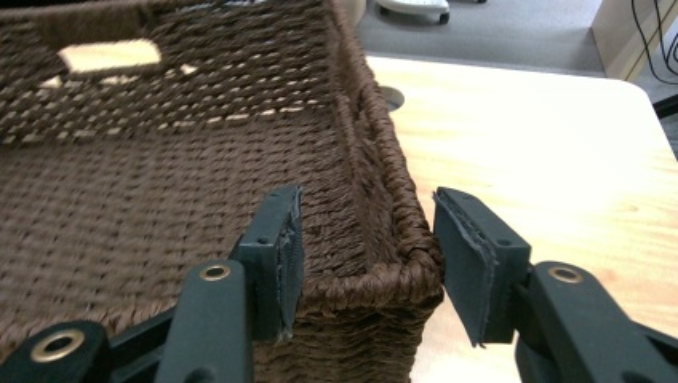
**Given pixel x=427, y=66 and pixel x=218, y=229, return the one farther from the camera.**
My answer is pixel x=427, y=66.

**Distance of pixel x=298, y=51 from the lens, in millimetres? A rough figure will do.**
Close to 292 millimetres.

**If I'm looking through this camera, how far away is pixel x=342, y=173, in millimetres? A rough figure will do.**
265 millimetres.

**Quick one: depth of pixel x=141, y=205, in millimetres? A rough figure will do.**
I'd estimate 266 millimetres.

**Tell me how far into the scene pixel x=47, y=61 sits, measured from the camera. Use millimetres. A rough figure will do.**
286 millimetres.

